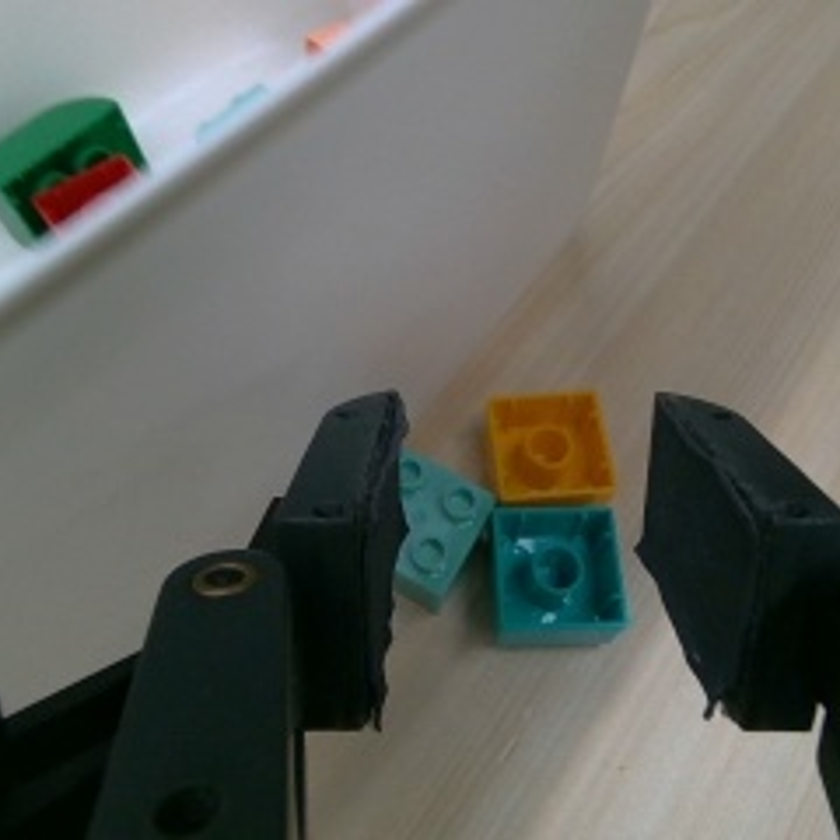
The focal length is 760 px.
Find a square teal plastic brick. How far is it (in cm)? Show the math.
Location: (558, 554)
Endpoints: (561, 509), (561, 642)
Size in the image = 642 - 509 = 133 px
Real size ≈ 3.4 cm
Depth = focal length * real size / size in the image = 760 * 3.4 / 133 = 19.4 cm
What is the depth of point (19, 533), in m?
0.088
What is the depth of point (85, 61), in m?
0.257
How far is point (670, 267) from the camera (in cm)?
27.0
